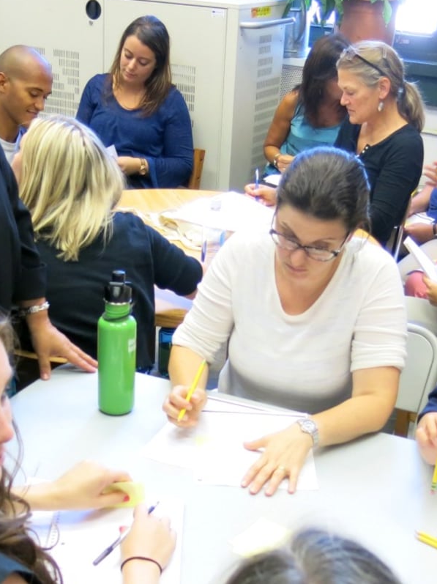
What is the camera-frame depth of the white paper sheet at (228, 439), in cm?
152.5
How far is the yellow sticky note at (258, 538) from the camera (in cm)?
128.1
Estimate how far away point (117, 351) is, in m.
1.561
